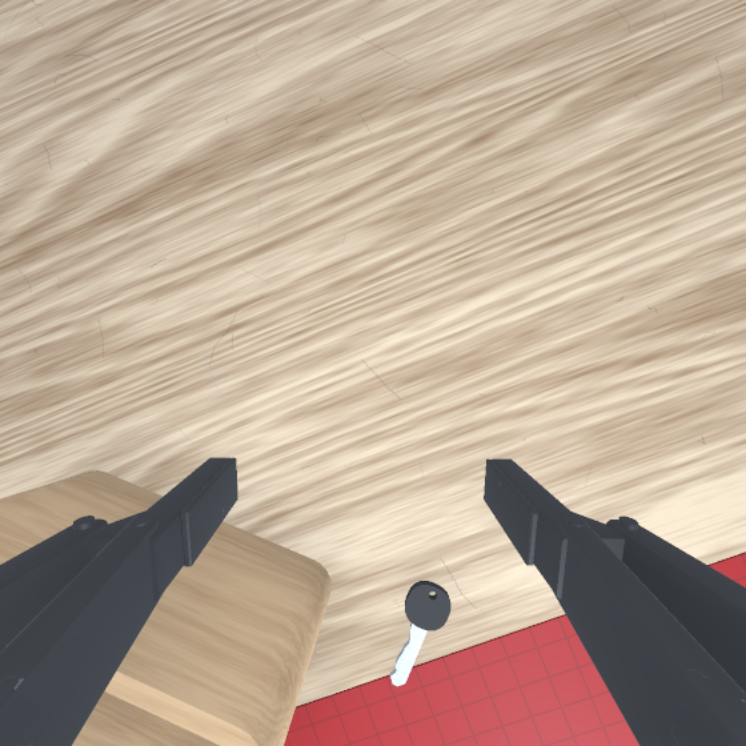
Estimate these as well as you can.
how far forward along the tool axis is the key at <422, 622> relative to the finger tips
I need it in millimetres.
12 millimetres
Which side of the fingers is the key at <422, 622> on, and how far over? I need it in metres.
Right 0.03 metres
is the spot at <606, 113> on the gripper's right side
Yes
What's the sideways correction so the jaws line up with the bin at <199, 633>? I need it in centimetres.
Left 5 centimetres
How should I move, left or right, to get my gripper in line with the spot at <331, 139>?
Left
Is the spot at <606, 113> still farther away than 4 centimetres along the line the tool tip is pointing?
Yes
